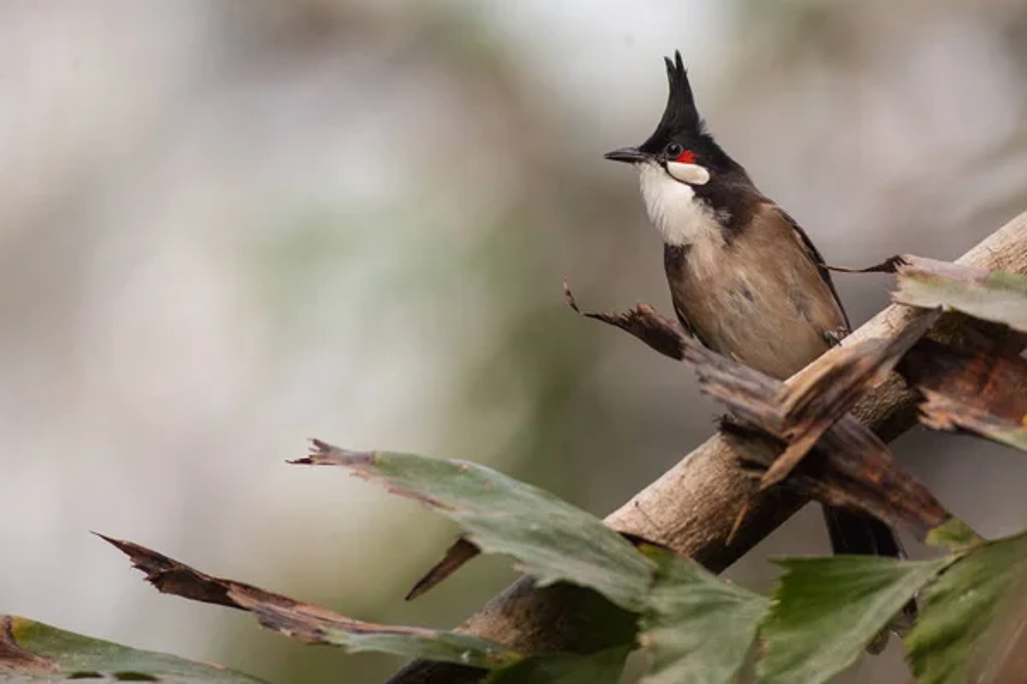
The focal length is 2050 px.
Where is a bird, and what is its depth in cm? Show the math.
Location: (742, 267)
Opposite edges: (666, 58), (885, 554)
Size in pixels = √((885 - 666)² + (554 - 58)²) = 542 px
True size ≈ 18.0 cm
Depth = focal length · true size / size in pixels = 2050 · 18.0 / 542 = 68.1 cm
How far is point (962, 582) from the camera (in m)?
0.356
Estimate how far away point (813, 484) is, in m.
0.368
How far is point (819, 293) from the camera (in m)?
0.681
